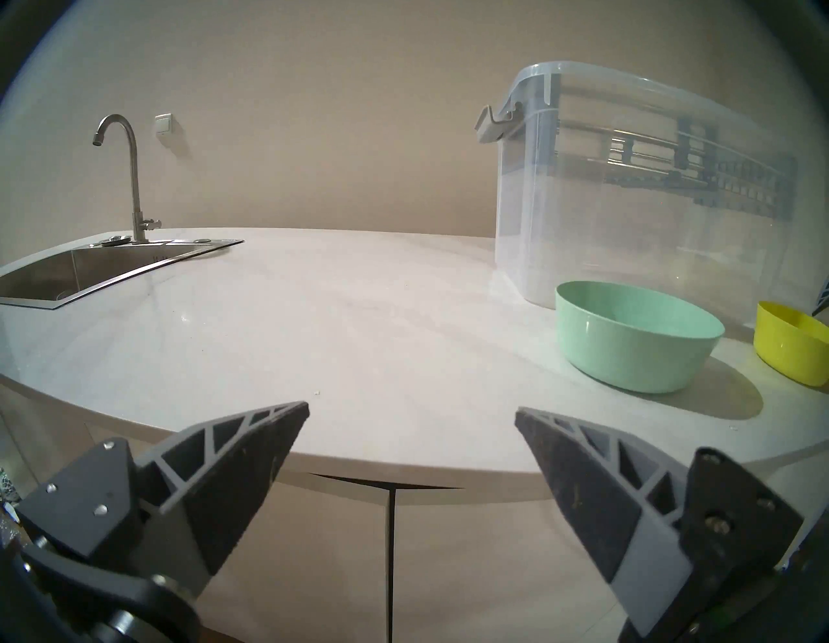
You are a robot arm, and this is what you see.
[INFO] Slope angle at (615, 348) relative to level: 73°
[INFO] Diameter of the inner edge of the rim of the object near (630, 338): 11.2 cm
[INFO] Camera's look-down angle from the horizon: 22°
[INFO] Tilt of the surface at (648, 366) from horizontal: 74°
